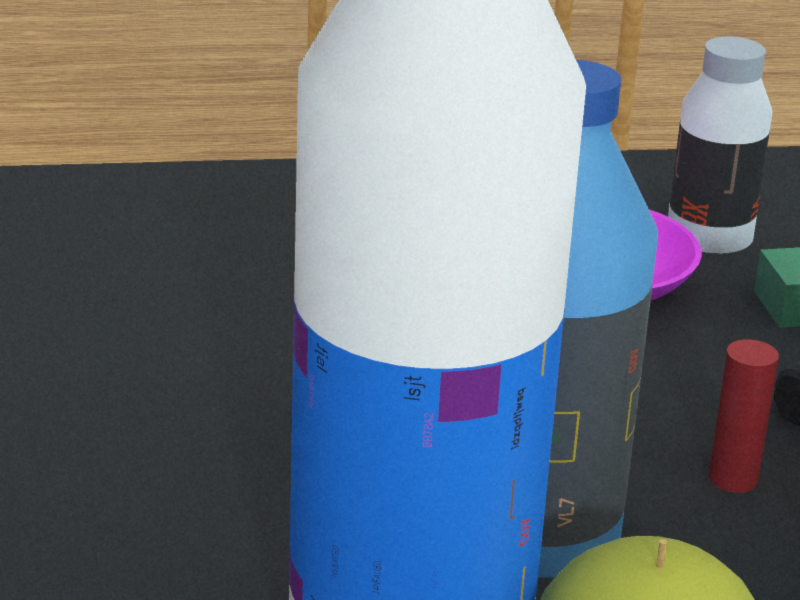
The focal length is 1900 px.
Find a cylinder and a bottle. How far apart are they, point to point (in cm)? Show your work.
Cylinder: at (743, 415), depth ≈ 78.1 cm
Bottle: at (722, 147), depth ≈ 95.7 cm
Gap in the image plane ≈ 12.6 cm
Depth gap = 95.7 - 78.1 = 17.6 cm
Total distance = √(gap in the image plane² + depth gap²) = √(12.6² + 17.6²) = 21.6 cm
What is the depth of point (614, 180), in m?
0.682
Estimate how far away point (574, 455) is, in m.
0.717
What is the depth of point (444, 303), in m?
0.570
